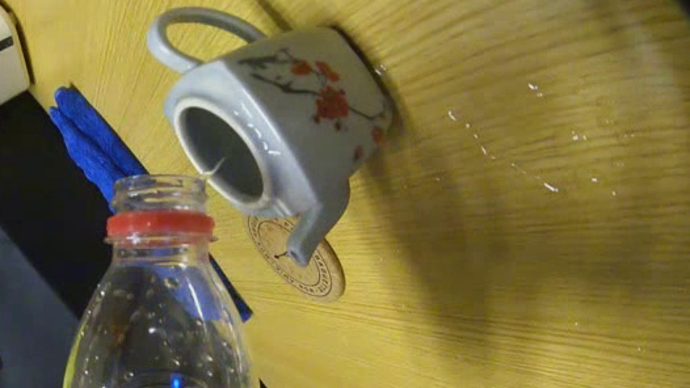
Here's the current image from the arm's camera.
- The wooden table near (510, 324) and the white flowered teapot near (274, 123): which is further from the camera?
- the wooden table
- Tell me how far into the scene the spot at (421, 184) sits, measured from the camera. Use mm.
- 164 millimetres
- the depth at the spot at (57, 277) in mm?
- 458 millimetres
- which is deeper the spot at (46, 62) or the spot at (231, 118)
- the spot at (46, 62)
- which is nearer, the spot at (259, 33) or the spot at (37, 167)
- the spot at (259, 33)
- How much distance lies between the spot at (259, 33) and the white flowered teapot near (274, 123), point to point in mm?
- 59 millimetres
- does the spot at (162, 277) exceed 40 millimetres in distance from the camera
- yes
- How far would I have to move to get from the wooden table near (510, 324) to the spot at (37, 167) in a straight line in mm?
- 595 millimetres
